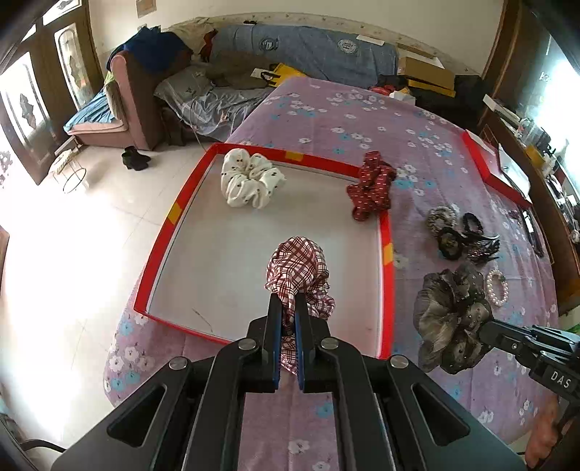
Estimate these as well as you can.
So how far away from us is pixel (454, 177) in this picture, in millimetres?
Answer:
approx. 383 millimetres
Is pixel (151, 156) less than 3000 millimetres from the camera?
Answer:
yes
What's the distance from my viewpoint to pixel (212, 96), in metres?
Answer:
approx. 1.161 metres
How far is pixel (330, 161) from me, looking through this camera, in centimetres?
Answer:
approx. 31.3 centimetres
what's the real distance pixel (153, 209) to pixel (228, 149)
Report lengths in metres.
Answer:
approx. 1.187 metres
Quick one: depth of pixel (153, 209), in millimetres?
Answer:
approx. 1223 millimetres
